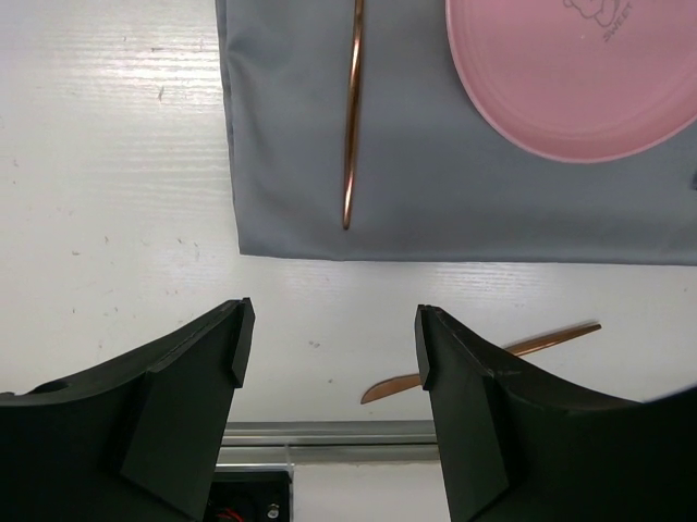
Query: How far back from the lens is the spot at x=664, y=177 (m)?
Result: 0.305 m
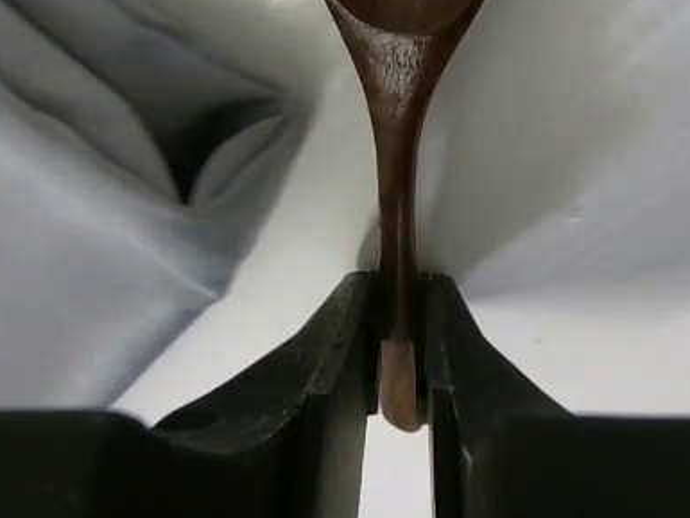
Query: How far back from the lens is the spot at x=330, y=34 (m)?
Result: 0.112 m
